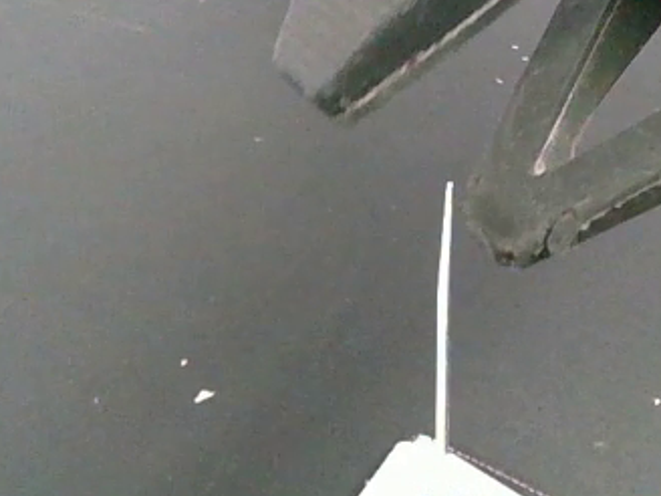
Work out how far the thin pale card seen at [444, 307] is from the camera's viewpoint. Its depth is about 11.9 in.
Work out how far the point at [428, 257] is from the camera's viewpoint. Its depth is about 12.9 in.
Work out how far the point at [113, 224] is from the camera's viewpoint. Its depth is about 13.8 in.
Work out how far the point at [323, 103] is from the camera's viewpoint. Its depth is about 3.5 in.
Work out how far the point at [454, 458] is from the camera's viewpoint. Its depth is about 10.0 in.
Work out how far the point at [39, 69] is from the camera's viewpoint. Its depth is about 17.7 in.
